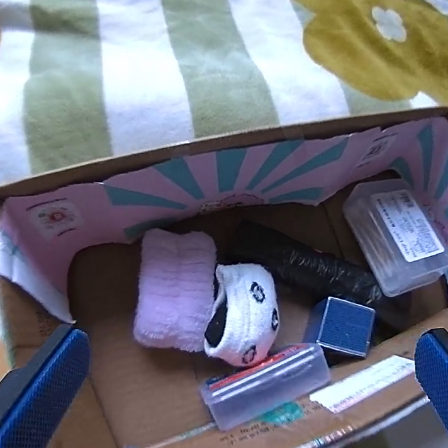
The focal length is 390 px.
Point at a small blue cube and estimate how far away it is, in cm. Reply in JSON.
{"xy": [341, 326], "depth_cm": 25.5}
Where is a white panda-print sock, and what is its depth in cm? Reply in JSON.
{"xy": [245, 316], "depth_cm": 23.4}
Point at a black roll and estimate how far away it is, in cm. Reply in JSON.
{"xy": [316, 268], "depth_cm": 27.8}
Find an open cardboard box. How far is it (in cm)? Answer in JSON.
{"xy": [316, 438], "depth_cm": 17.0}
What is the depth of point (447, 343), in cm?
9.6
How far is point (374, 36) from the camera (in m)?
0.39
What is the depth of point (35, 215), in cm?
20.3
